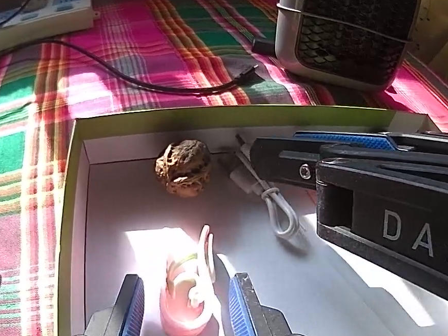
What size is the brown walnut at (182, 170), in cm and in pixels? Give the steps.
True size ≈ 2.7 cm
Endpoints: (182, 140), (182, 197)
Apparent size = 197 − 140 = 57 px
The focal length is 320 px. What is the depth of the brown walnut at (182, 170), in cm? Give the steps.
Depth = focal length × true size ÷ apparent size = 320 × 2.7 ÷ 57 = 15.2 cm
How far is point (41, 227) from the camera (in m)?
0.152
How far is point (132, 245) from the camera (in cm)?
14.7
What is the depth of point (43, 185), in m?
0.168
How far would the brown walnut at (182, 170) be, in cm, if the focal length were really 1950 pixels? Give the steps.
Depth = focal length × true size ÷ apparent size = 1950 × 2.7 ÷ 57 = 92.4 cm
